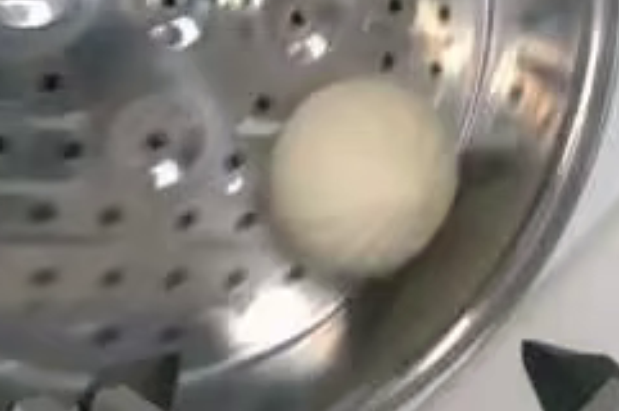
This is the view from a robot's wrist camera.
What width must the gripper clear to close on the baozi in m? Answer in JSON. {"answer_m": 0.072}
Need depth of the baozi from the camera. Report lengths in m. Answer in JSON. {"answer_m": 0.316}
